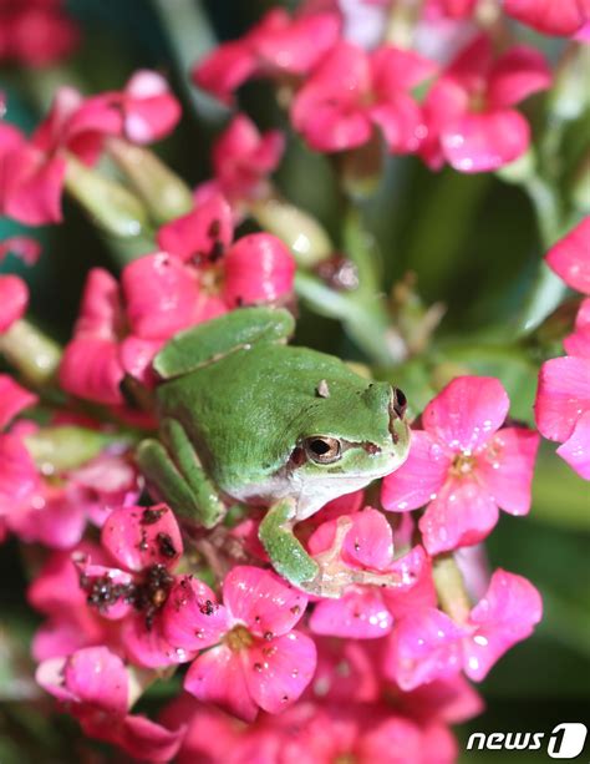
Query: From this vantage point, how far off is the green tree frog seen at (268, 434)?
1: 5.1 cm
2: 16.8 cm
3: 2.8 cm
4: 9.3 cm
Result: 2
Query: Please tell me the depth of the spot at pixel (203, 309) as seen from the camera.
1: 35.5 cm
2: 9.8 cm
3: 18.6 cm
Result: 3
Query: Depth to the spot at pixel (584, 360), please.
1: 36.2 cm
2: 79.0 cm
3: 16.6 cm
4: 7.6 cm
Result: 3
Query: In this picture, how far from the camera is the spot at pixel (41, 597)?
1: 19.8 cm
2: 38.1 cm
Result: 1
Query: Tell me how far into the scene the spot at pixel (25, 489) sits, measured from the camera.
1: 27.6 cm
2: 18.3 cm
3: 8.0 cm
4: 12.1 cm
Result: 2
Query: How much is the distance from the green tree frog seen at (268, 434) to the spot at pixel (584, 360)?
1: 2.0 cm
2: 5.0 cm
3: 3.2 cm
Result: 3
